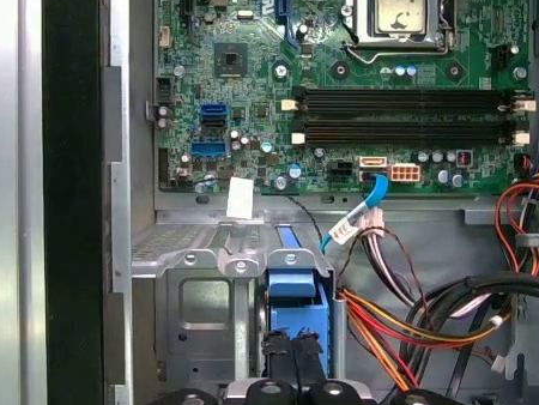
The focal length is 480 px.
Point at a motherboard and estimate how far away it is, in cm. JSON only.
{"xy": [345, 18], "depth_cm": 31.0}
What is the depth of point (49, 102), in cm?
15.3
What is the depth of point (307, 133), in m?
0.306
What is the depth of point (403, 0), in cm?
30.6
